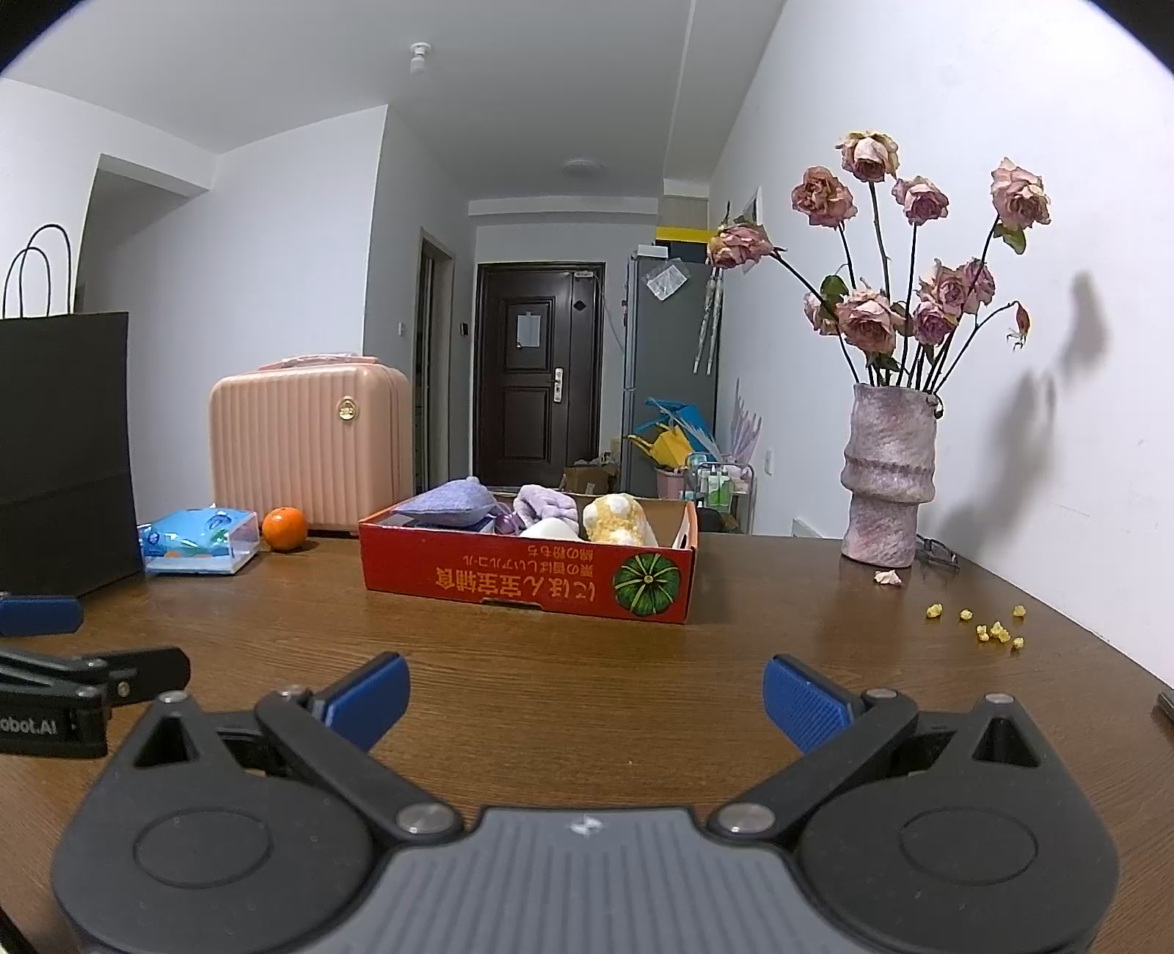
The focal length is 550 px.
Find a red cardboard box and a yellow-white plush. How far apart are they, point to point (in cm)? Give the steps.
Red cardboard box: pixel (525, 584), depth ≈ 49.1 cm
Yellow-white plush: pixel (621, 519), depth ≈ 53.2 cm
Offset across the image ≈ 10.6 cm
Depth offset = 53.2 - 49.1 = 4.1 cm
Total distance = sqrt(offset across the image^2 + depth offset^2) = sqrt(10.6^2 + 4.1^2) = 11.4 cm
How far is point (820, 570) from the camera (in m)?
0.64
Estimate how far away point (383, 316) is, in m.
2.88
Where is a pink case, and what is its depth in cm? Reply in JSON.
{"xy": [309, 448], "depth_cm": 66.9}
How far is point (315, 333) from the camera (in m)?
2.65
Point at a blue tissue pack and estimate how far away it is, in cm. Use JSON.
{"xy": [199, 544], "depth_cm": 50.9}
